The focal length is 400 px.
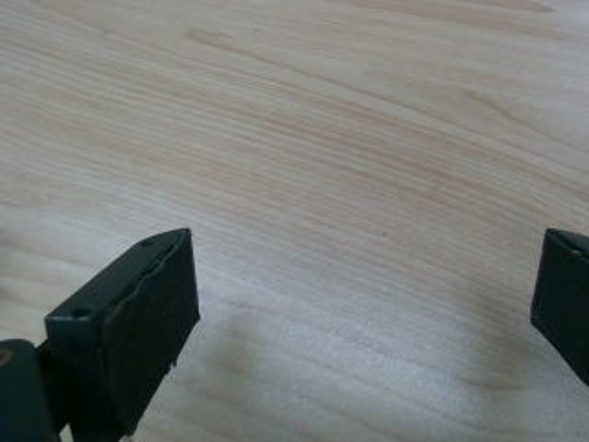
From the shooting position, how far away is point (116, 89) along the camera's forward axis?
6.25 inches

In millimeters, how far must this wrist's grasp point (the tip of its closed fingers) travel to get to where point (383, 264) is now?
10

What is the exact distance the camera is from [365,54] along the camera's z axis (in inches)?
6.04

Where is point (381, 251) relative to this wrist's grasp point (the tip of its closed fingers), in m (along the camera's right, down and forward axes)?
(0.007, 0.003, 0.006)

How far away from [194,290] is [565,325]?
8.5 cm

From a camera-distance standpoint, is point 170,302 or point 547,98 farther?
point 547,98

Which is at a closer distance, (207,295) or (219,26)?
(207,295)

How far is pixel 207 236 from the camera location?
0.413 ft

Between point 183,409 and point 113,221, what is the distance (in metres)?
0.062

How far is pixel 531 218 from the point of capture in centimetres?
11.6

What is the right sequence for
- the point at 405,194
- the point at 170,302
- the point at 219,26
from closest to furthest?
the point at 170,302 < the point at 405,194 < the point at 219,26

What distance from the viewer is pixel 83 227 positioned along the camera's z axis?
0.132 meters

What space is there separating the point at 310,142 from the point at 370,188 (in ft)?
0.090

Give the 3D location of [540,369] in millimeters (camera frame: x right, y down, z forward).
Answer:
(64, 38, 98)

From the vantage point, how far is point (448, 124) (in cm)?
13.5

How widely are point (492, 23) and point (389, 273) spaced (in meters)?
0.116

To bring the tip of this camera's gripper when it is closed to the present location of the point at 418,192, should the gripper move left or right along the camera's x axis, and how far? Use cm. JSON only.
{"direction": "right", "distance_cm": 2.0}

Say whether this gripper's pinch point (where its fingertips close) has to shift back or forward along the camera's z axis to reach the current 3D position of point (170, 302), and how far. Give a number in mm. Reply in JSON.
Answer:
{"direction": "back", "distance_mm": 29}

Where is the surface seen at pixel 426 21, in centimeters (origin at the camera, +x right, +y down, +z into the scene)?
(5.4, -8.2, 15.8)

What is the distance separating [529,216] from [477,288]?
0.097 feet

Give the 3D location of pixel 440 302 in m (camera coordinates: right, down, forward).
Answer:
(0.041, 0.023, 0.108)

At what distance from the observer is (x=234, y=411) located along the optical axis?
0.103 meters

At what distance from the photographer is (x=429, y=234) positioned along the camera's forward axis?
0.117 m

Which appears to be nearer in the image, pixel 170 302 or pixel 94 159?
pixel 170 302

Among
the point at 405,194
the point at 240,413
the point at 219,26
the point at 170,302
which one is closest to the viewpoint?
the point at 170,302

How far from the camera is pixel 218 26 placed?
0.169 m
